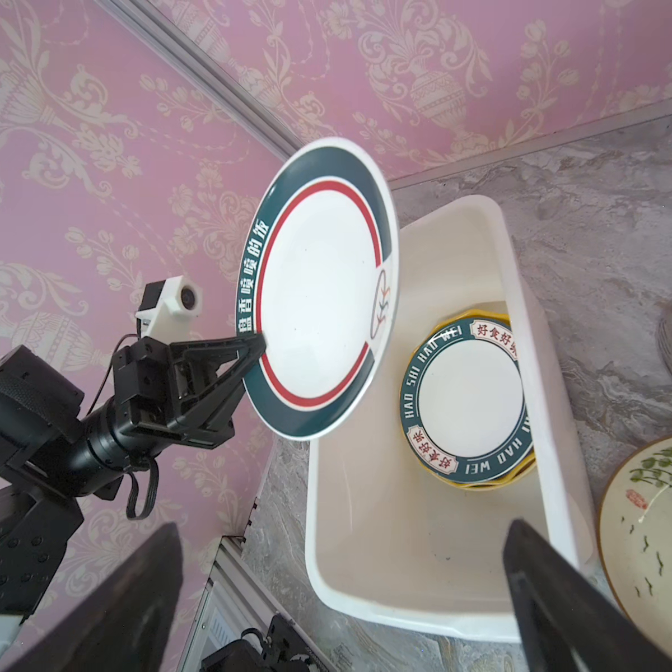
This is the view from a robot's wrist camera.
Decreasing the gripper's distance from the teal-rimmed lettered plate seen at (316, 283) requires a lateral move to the left.
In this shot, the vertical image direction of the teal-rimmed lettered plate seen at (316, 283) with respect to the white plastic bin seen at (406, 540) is up.
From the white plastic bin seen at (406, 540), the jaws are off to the left as seen in the photo.
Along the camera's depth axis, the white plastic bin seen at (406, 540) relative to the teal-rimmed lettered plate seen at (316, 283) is farther.
